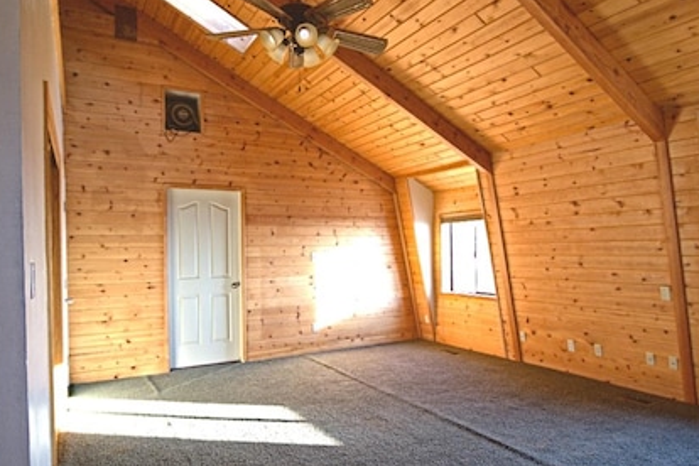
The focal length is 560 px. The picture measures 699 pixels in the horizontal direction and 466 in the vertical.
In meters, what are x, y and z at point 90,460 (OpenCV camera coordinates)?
(-1.67, 1.47, 3.68)

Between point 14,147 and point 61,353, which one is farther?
point 61,353

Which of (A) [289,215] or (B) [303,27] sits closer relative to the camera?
(B) [303,27]

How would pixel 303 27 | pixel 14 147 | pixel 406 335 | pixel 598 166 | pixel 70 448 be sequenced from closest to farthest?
pixel 14 147, pixel 303 27, pixel 70 448, pixel 598 166, pixel 406 335

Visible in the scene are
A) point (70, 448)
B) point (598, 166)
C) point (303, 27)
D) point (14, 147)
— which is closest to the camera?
point (14, 147)

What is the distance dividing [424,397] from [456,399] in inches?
11.1

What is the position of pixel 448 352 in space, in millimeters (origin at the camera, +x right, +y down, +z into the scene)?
(1215, 1460, 6763)

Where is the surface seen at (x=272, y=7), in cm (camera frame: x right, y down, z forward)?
(-43, -128, 329)

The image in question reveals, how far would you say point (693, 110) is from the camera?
3.95 metres

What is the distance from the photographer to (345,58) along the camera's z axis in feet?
16.6

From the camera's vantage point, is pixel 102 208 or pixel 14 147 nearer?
pixel 14 147

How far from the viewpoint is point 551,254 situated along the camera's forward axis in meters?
5.42

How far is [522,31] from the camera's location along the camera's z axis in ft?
13.1

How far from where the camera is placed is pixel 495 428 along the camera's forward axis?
4.01 metres

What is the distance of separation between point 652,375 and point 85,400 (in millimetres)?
4991

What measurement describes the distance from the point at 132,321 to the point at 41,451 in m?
4.23

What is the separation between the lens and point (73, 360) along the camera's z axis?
18.7ft

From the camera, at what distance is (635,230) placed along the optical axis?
15.0 feet

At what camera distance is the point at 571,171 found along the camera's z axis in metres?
4.96

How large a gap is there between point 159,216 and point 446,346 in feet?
12.4

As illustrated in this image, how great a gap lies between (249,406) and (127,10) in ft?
13.8

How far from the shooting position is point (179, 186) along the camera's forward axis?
6238mm

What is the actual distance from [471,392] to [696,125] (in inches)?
111
